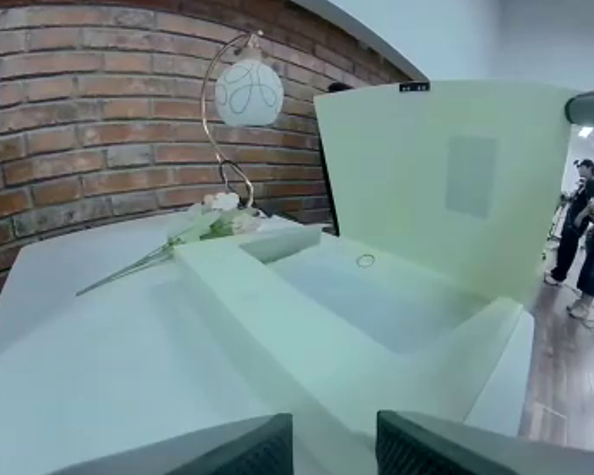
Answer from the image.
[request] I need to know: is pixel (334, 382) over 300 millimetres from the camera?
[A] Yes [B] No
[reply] [B] No
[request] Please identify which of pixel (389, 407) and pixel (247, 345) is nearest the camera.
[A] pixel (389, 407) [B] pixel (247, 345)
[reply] [A] pixel (389, 407)
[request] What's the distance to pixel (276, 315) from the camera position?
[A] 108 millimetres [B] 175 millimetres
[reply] [B] 175 millimetres
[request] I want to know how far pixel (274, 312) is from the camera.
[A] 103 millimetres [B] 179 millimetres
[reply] [B] 179 millimetres
